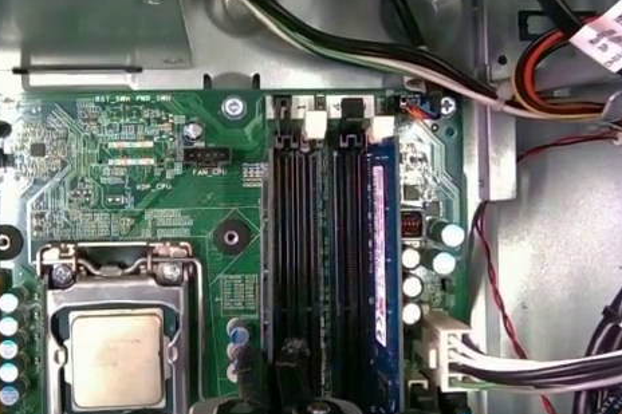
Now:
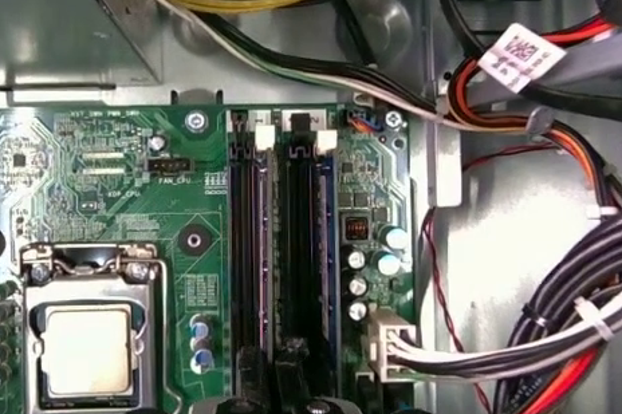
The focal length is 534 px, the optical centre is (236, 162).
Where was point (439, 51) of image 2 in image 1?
[493, 33]
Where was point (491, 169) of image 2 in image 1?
[543, 161]
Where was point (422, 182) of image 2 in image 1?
[473, 175]
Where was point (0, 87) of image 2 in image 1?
[15, 70]
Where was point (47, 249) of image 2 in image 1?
[70, 248]
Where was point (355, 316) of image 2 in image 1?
[409, 320]
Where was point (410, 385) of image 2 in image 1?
[465, 394]
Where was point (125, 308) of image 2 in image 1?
[157, 313]
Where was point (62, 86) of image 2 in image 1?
[83, 68]
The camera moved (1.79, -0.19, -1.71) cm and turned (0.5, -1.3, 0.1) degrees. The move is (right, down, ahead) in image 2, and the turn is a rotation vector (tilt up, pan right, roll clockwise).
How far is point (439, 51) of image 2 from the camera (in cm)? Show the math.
Match in image 1: (493, 33)
Lens distortion: small
With the camera's turn undone = (493, 33) rotated by (-0.5, 1.3, -0.1) degrees = (507, 36)
Disparity in x = 507 - 439 = 68 px
Pixels from centre = 507 - 236 = 271 px
Depth = (focal length * move right - pixels from centre * move ahead) / disparity = (534 * 1.79 - 271 * (-1.71)) / 68 = (955.86 - (-463.41)) / 68 = 1419.27 / 68 = 20.9 cm
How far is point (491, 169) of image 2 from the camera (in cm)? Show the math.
Match in image 1: (543, 161)
Lens distortion: small
With the camera's turn undone = (543, 161) rotated by (-0.5, 1.3, -0.1) degrees = (559, 165)
Disparity in x = 559 - 491 = 68 px
Pixels from centre = 559 - 236 = 323 px
Depth = (focal length * move right - pixels from centre * move ahead) / disparity = (534 * 1.79 - 323 * (-1.71)) / 68 = (955.86 - (-552.33)) / 68 = 1508.19 / 68 = 22.2 cm
